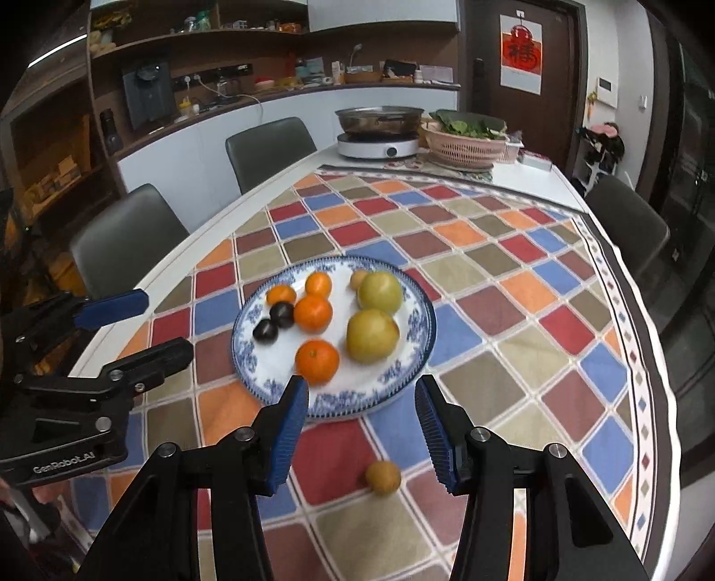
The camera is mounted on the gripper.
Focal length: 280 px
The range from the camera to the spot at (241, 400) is 23.8 centimetres.
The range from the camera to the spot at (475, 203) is 49.3 centimetres.
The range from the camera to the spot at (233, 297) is 34.1 centimetres.
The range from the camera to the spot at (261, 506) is 16.9 centimetres.
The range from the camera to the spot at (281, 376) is 24.9 centimetres.
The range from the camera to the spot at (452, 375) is 24.6 centimetres.
